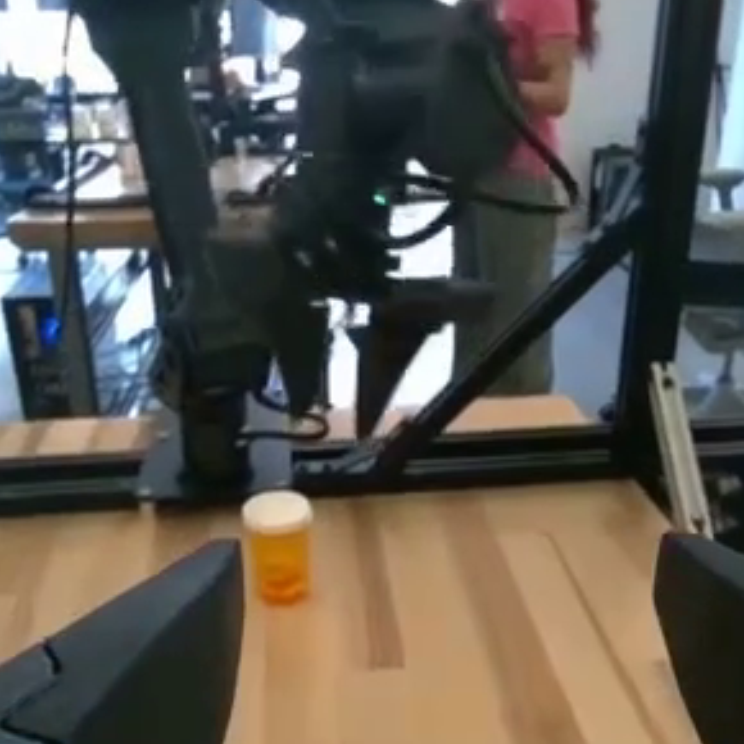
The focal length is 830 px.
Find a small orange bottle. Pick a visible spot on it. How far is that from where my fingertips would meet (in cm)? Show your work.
Where the fingertips would meet: at (450, 574), depth ≈ 11.0 cm
Small orange bottle: at (275, 514), depth ≈ 55.4 cm
Ahead = object depth - fingertip depth = 55.4 - 11.0 = 44.4 cm
Right of the fingertips ≈ -7.5 cm
Down from the fingertips ≈ 3.8 cm
Distance = sqrt(ahead^2 + right^2 + down^2) = sqrt(44.4^2 + (-7.5)^2 + 3.8^2) = 45.2 cm
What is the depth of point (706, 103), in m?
0.594
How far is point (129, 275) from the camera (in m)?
2.961
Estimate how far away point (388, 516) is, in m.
0.670
